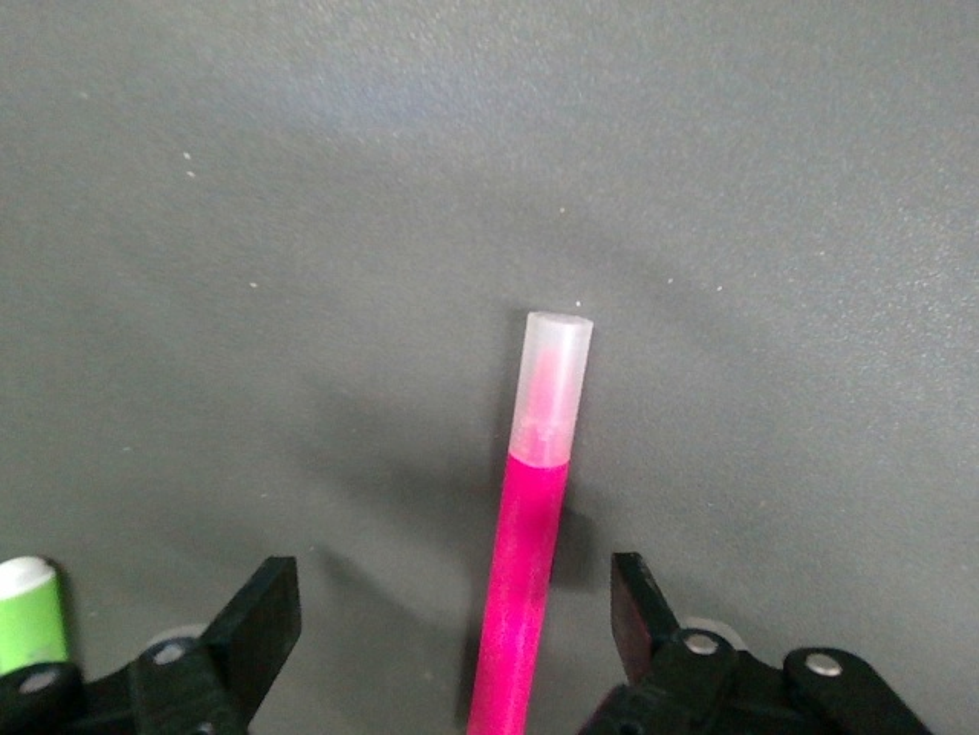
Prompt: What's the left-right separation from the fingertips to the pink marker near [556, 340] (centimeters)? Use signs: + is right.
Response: 2.5

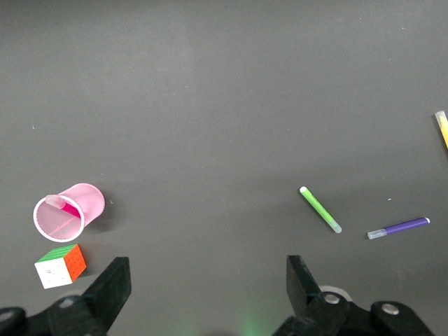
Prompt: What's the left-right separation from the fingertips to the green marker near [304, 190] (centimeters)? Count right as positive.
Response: 17.0

